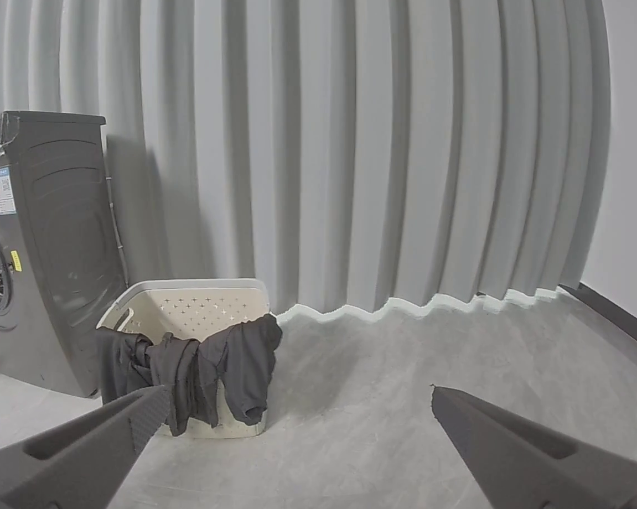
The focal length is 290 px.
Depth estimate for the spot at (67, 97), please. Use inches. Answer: around 30.9 inches
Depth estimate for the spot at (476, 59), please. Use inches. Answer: around 35.8 inches
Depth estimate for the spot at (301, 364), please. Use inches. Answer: around 37.6 inches
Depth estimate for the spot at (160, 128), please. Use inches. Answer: around 34.8 inches
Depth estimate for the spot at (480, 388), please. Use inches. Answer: around 32.9 inches
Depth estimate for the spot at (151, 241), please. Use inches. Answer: around 42.7 inches
